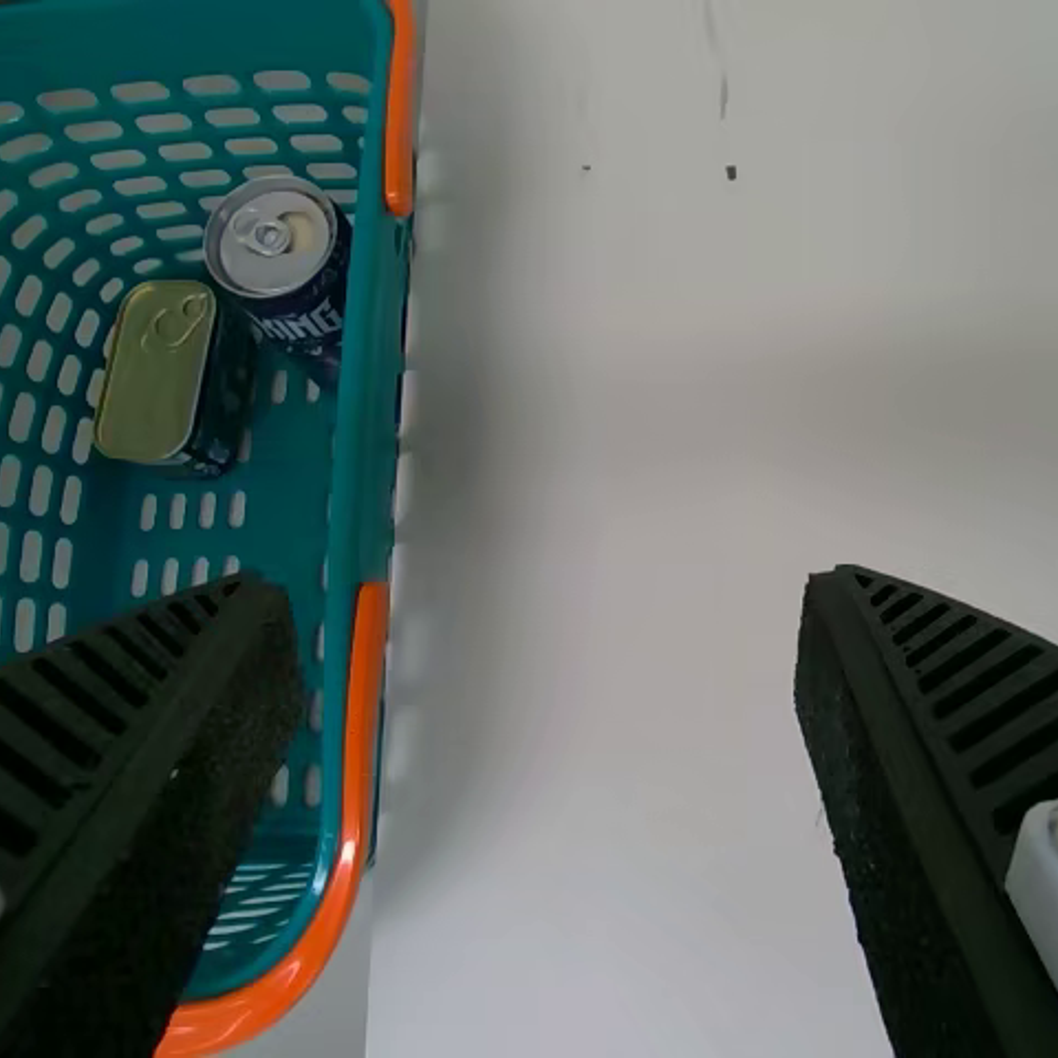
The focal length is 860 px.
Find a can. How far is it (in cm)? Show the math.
Position in the image: (276, 236)
Edge pixels: (268, 344), (283, 177)
Apparent size = √((283 - 268)² + (344 - 177)²) = 168 px
Physical size ≈ 6.6 cm
Depth = focal length × physical size / apparent size = 860 × 6.6 / 168 = 33.8 cm
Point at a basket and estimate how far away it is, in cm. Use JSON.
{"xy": [80, 131], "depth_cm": 40.1}
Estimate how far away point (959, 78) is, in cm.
33.9
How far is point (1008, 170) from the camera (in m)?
0.327
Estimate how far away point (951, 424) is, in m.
0.306
